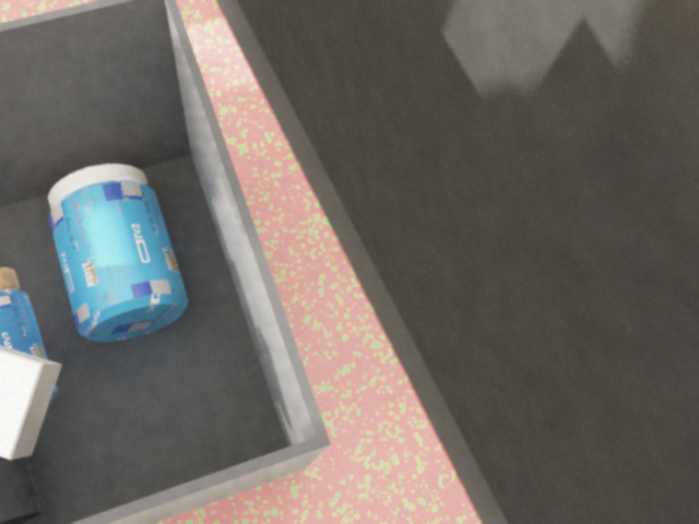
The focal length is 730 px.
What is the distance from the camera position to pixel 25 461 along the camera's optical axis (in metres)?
0.519

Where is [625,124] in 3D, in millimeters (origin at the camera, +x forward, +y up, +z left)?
(656, 121, -242)

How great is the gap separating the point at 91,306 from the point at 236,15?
132.1 cm

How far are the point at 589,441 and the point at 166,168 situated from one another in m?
0.646

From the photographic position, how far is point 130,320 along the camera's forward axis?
542 millimetres

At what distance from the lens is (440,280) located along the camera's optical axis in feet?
3.969

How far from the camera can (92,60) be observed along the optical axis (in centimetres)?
48.4

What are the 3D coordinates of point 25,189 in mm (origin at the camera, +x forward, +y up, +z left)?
(604, 62, 276)

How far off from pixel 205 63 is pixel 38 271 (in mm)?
251

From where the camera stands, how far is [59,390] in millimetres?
571

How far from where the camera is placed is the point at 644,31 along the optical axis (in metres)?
0.592

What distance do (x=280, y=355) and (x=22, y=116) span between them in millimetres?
266

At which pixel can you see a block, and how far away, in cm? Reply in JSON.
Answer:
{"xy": [0, 400], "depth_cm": 40.4}

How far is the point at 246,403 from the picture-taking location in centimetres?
58.7

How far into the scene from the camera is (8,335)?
17.71 inches

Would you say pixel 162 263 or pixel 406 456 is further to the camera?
pixel 406 456
